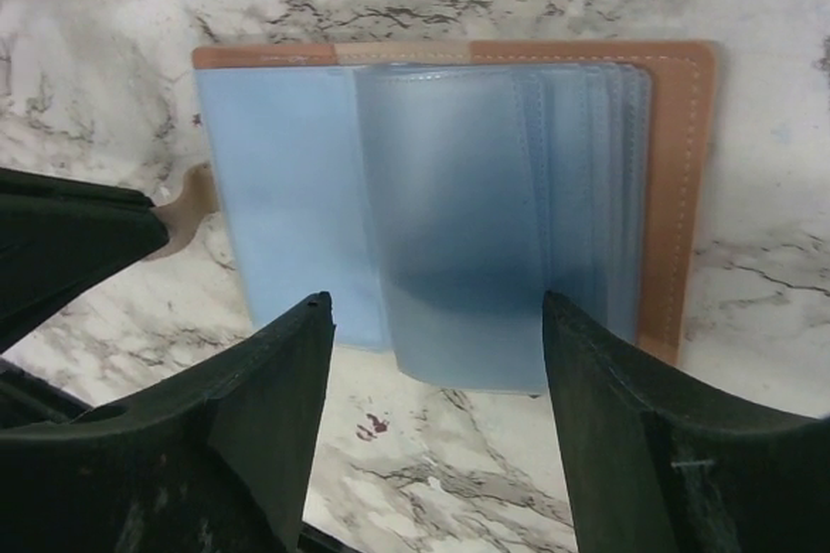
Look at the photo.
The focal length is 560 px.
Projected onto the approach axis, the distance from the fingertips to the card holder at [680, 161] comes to 0.7 in.
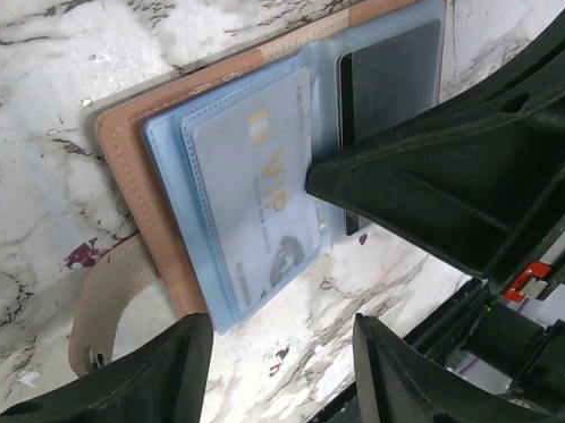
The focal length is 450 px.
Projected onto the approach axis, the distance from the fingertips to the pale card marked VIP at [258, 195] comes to 1.7 in.
